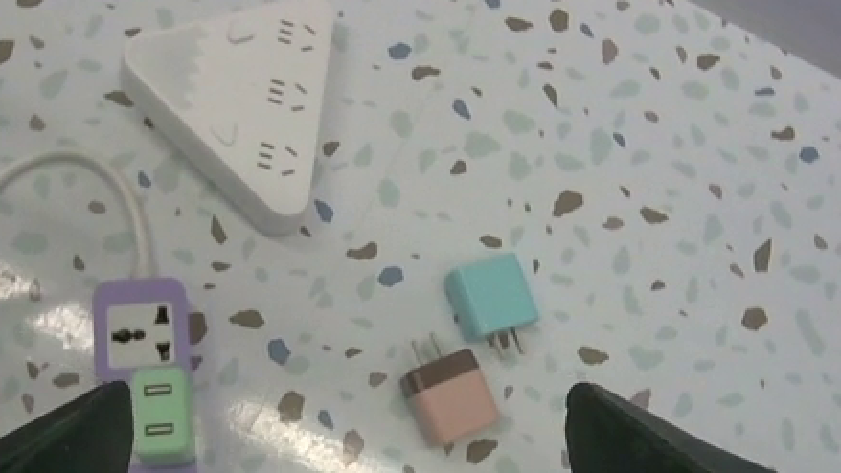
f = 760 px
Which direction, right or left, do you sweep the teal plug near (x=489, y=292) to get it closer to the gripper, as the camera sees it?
Left
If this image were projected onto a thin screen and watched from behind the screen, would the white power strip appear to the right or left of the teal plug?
Right
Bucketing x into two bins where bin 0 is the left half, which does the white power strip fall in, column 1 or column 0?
Column 0
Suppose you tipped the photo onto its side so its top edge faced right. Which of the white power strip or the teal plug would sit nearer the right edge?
The white power strip
